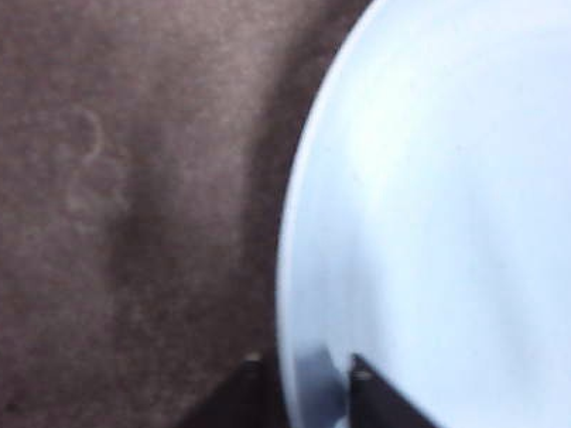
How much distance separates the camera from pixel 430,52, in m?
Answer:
0.166 m
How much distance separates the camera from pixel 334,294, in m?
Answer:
0.147 m
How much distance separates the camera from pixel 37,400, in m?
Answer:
0.133 m
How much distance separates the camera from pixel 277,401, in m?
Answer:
0.145 m
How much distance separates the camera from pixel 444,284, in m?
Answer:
0.160 m
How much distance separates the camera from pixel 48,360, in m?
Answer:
0.135 m
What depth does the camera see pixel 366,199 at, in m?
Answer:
0.157 m
